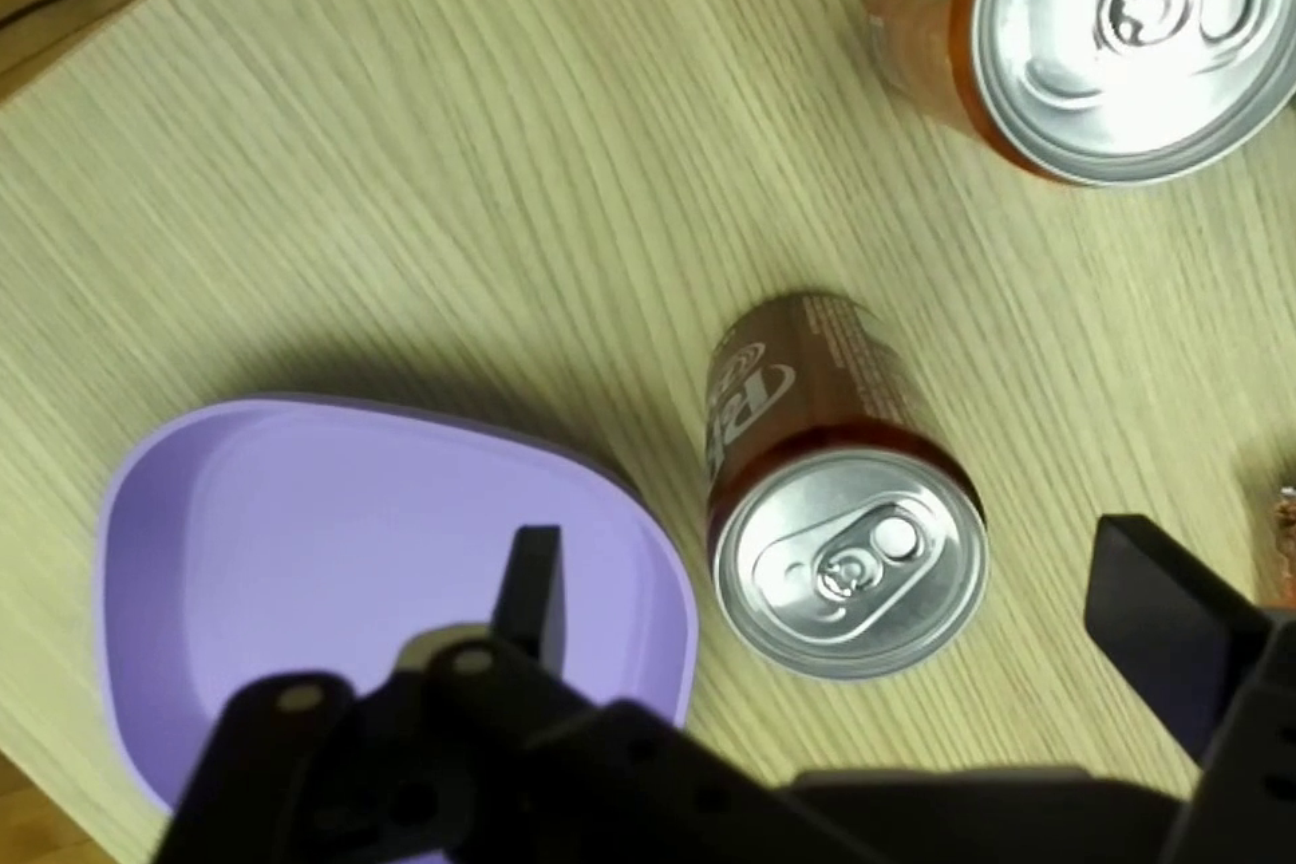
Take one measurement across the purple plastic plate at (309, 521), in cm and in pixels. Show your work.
Actual span ≈ 17.7 cm
Edge pixels: (98, 621), (660, 529)
Apparent span = √((660 - 98)² + (621 - 529)²) = 569 px
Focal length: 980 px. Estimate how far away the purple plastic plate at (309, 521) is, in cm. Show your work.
Depth = focal length · actual span / apparent span = 980 · 17.7 / 569 = 30.5 cm
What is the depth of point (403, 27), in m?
0.25
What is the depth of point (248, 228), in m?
0.28
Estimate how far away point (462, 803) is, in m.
0.11
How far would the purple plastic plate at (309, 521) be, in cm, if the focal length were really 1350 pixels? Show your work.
Depth = focal length · actual span / apparent span = 1350 · 17.7 / 569 = 42.0 cm
